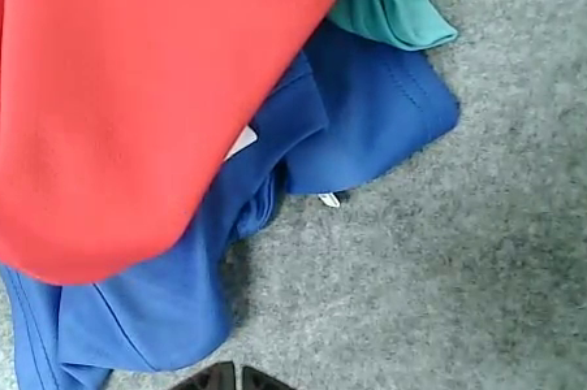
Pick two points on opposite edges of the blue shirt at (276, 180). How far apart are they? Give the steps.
Real size ≈ 21.7 cm
Edges: (16, 375), (430, 66)
Size in pixels = √((430 - 16)² + (375 - 66)²) = 517 px
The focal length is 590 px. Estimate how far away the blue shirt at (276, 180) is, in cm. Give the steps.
Depth = focal length · real size / size in pixels = 590 · 21.7 / 517 = 24.8 cm
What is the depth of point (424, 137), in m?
0.226
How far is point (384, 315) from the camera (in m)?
0.239
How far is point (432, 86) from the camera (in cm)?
23.0
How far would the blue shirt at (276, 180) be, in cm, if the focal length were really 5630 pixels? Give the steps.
Depth = focal length · real size / size in pixels = 5630 · 21.7 / 517 = 236.3 cm
